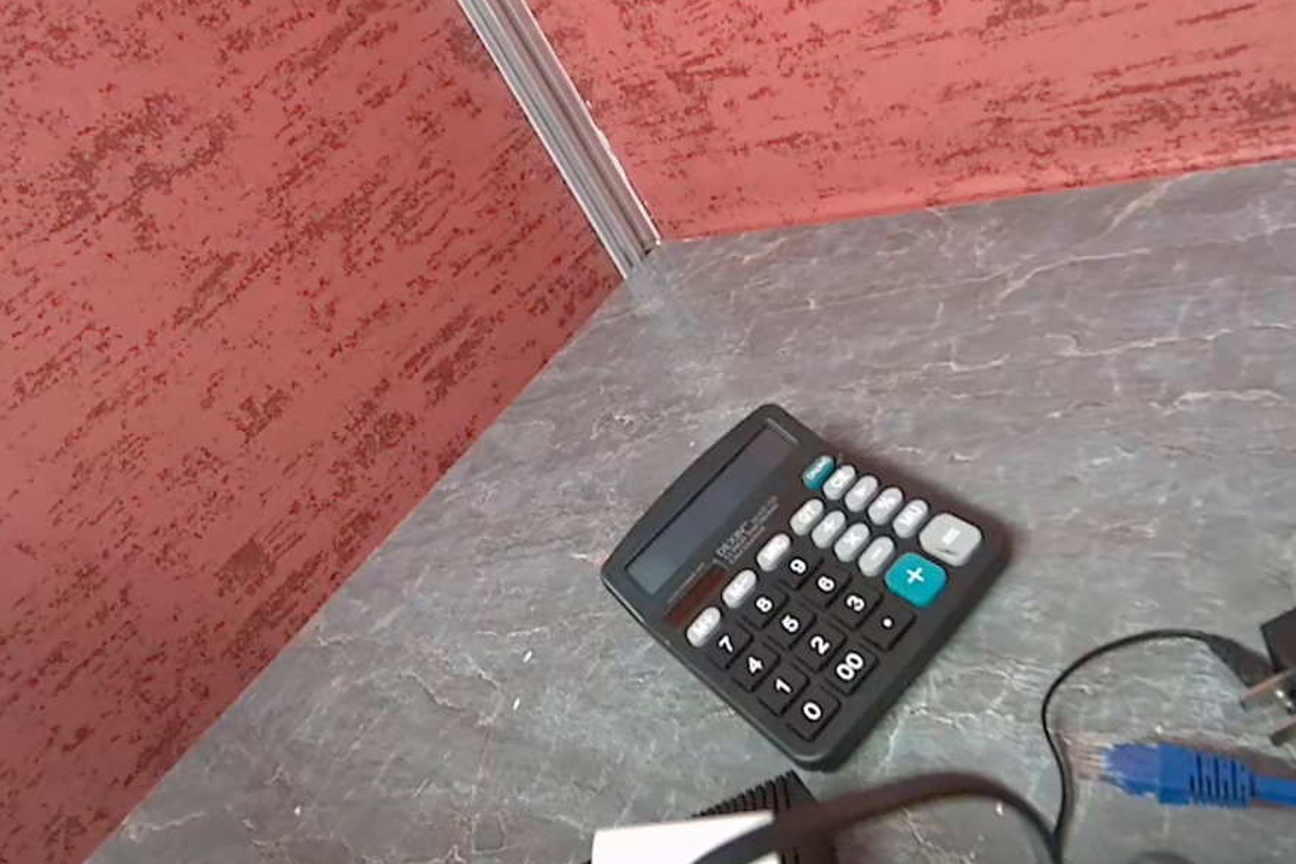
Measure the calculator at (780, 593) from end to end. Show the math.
Real size: about 12.1 cm
Edges: (704, 682), (892, 465)
Size in pixels = sqrt((892 - 704)^2 + (682 - 465)^2) = 287 px
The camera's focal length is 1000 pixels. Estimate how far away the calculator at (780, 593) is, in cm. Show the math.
Distance = focal length * real size / size in pixels = 1000 * 12.1 / 287 = 42.2 cm
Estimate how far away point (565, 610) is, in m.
0.534
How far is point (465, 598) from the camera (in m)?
0.597
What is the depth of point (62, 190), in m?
0.651
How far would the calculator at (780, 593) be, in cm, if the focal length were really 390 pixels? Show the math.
Distance = focal length * real size / size in pixels = 390 * 12.1 / 287 = 16.4 cm
